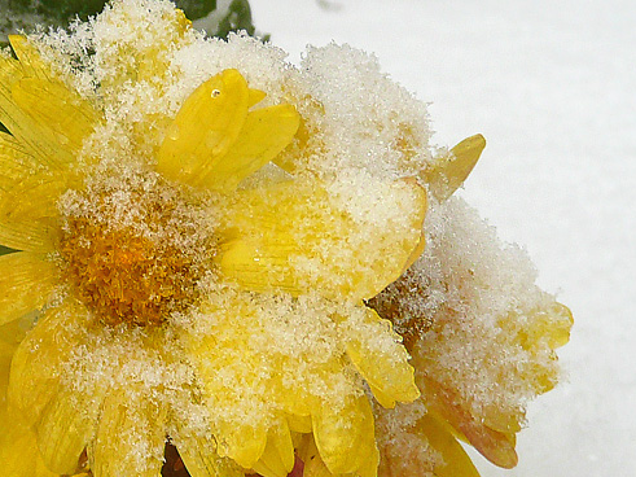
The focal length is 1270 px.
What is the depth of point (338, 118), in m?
0.142
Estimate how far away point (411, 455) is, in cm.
14.5
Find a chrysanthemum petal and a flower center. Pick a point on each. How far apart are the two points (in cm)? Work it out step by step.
Chrysanthemum petal: at (323, 236), depth ≈ 13.3 cm
Flower center: at (134, 254), depth ≈ 13.9 cm
Offset in the image plane ≈ 2.0 cm
Depth offset = 13.9 - 13.3 = 0.6 cm
Distance = √(offset in the image plane² + depth offset²) = √(2.0² + 0.6²) = 2.1 cm
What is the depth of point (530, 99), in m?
0.227
